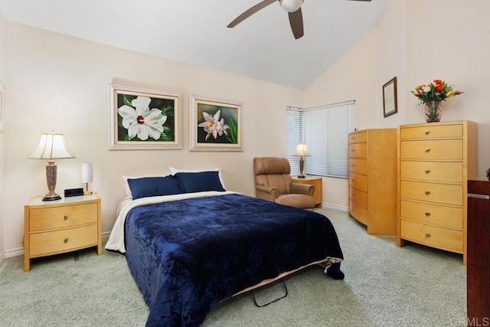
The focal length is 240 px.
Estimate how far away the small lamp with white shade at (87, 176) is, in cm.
289.3
